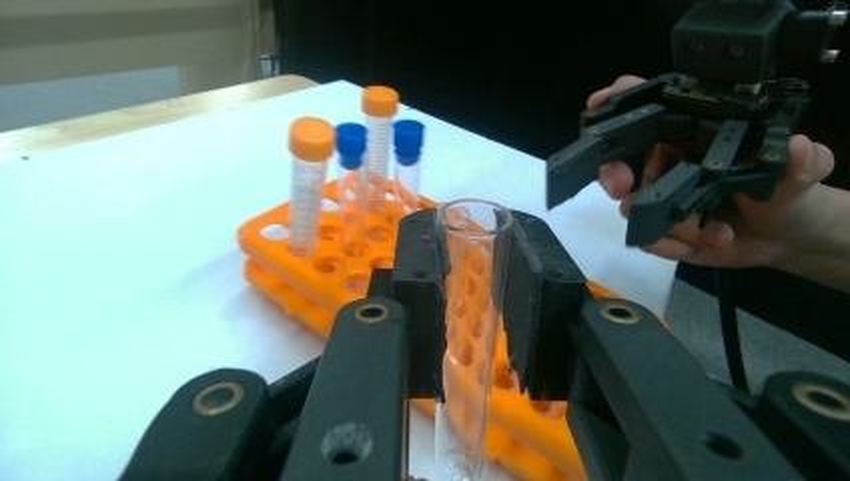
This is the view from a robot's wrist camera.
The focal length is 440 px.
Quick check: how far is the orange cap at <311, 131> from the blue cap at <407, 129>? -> 1.9 inches
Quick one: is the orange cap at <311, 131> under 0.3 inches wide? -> No
